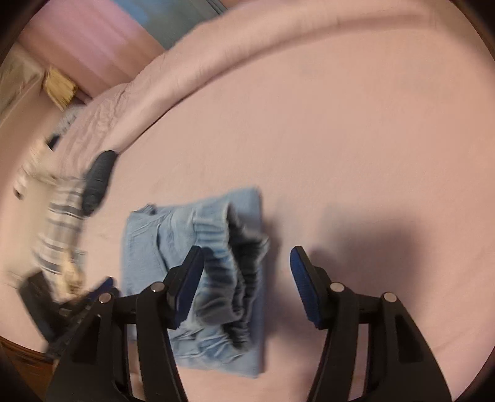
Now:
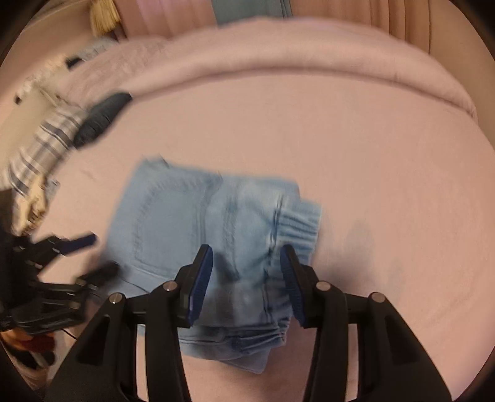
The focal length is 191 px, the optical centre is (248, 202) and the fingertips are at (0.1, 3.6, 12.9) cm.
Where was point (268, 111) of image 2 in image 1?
[224, 117]
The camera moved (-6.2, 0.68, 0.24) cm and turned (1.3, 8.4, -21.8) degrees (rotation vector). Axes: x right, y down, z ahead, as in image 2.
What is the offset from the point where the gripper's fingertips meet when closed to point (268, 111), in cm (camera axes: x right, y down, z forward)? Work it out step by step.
Match in image 1: (224, 117)
Lens distortion: small
Corrected for the turn = (224, 117) rotated by (-1.3, -8.4, 21.8) degrees = (229, 113)
Disparity in x = 229 − 268 = -39 px
Pixels from centre = 229 − 248 = -19 px
Depth = (focal length × move right − pixels from centre × move ahead) / disparity = (191 × (-6.2) − (-19) × 0.24) / (-39) = (-1184.2 − (-4.56)) / (-39) = -1179.64 / (-39) = 30.2 cm
Right of the camera ≈ 3.5 cm
Down from the camera ≈ -15.7 cm
Offset = (right, down, depth) − fingertips = (3.5, -15.7, 30.2) − (0.1, 3.6, 12.9) = (3.4, -19.3, 17.3) cm
Would closing now pinch that exact spot? no
